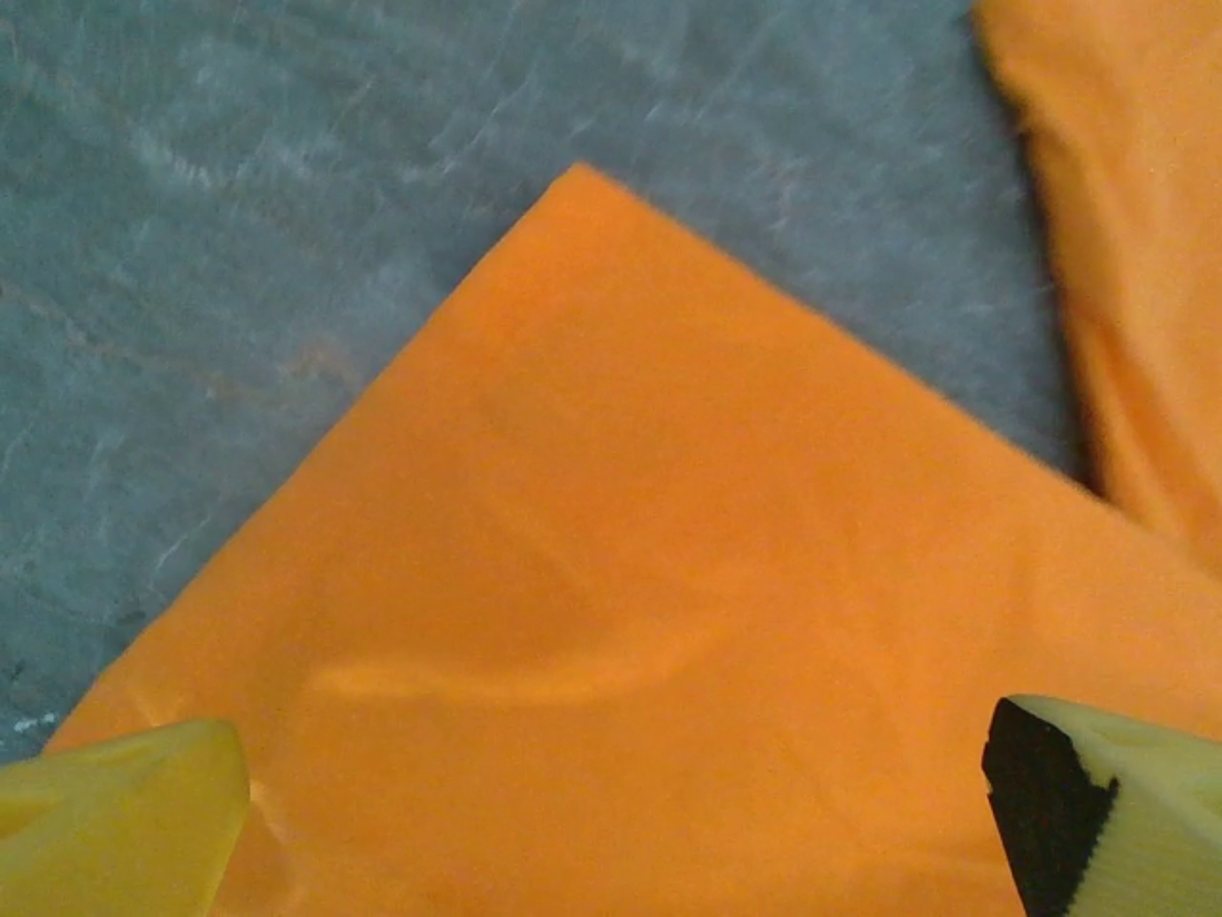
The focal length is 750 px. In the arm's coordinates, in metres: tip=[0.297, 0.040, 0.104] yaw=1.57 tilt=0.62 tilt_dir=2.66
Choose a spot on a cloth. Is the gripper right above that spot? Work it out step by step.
Cloth: pixel (646, 602)
Going straight down, the gripper lands at: (499, 643)
Error right in the picture ≈ 0.036 m
Error up in the picture ≈ 0.008 m
Picture right, in the arm's axes = (cos(yaw), sin(yaw)) = (cos(1.57), sin(1.57)) = (0.001, 1.000)
Picture up, in the arm's axes = (-sin(yaw), cos(yaw)) = (-1.000, 0.001)
Move = error right × picture right + error up × picture up = 0.036 × (0.001, 1.000) + 0.008 × (-1.000, 0.001) = (-0.008, 0.036) m
Target = tip + move = (0.297, 0.040) + (-0.008, 0.036) = (0.289, 0.076) m
Distance to move = √((-0.008)² + 0.036²) = 0.037 m
Lined up (within 0.02 m)? 0.037 ≥ 0.02, so no
